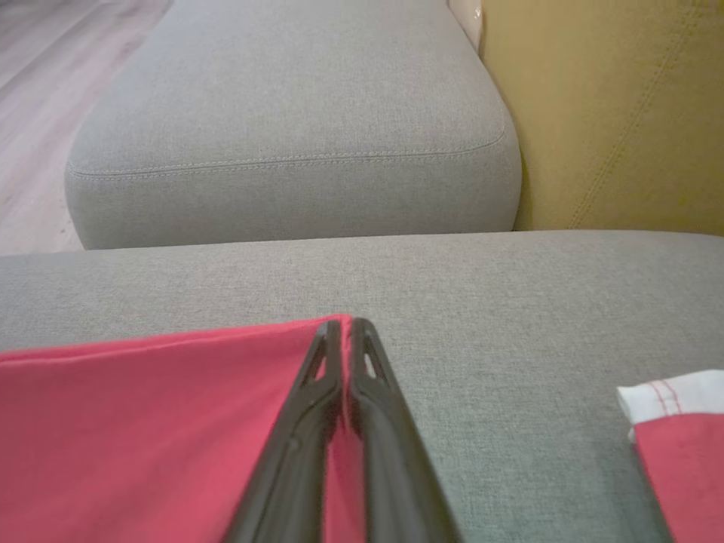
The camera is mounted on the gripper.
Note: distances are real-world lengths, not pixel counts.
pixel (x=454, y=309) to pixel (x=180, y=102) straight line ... 0.409 m.
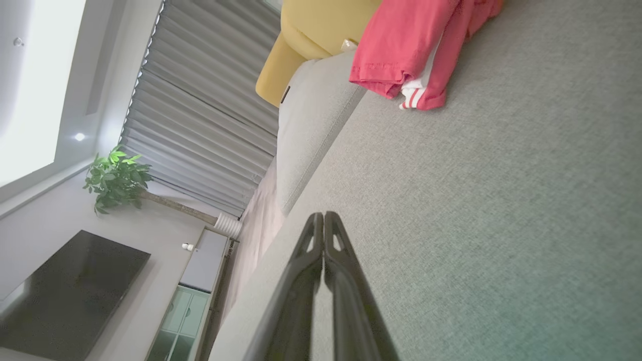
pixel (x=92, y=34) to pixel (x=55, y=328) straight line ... 2.885 m.
